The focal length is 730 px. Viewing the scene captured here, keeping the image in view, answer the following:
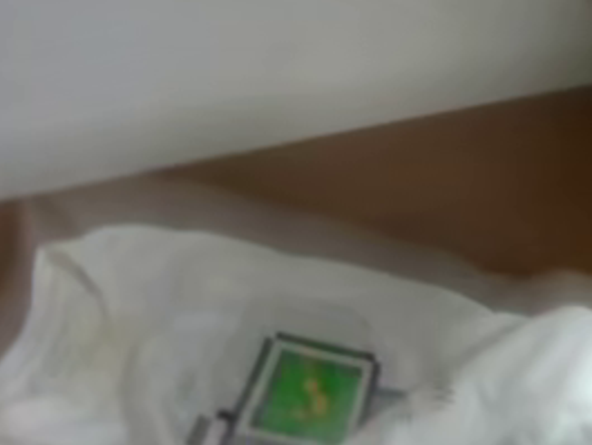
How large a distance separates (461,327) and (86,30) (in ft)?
1.197

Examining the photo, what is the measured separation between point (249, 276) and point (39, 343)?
14.8cm

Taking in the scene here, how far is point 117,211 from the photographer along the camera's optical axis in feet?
2.125

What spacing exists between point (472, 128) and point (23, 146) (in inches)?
17.75

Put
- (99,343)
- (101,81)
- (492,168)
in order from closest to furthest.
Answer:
(99,343) < (101,81) < (492,168)

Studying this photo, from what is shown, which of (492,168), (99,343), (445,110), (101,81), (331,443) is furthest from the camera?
(445,110)

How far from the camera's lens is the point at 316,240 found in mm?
625

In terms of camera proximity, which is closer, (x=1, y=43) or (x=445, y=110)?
(x=1, y=43)

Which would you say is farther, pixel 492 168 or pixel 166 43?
pixel 492 168

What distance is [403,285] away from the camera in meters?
0.580

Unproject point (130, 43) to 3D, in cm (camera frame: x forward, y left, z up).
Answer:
(63.4, 12.6, 14.1)

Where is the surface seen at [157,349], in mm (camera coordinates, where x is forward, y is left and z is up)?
(510, 89, -86)

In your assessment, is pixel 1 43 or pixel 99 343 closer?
pixel 99 343

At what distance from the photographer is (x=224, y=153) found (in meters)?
0.732

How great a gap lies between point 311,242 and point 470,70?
349 mm

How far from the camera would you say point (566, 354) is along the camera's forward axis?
1.618 feet

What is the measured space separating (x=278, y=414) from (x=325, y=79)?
38.5 cm

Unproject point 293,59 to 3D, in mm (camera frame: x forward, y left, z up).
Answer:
(716, -2, 153)

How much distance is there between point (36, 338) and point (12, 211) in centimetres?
15.7

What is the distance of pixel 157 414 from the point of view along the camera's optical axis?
1.530ft

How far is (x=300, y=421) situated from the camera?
0.463 metres

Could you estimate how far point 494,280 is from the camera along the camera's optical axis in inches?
23.26

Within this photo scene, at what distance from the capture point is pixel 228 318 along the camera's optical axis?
53.7cm
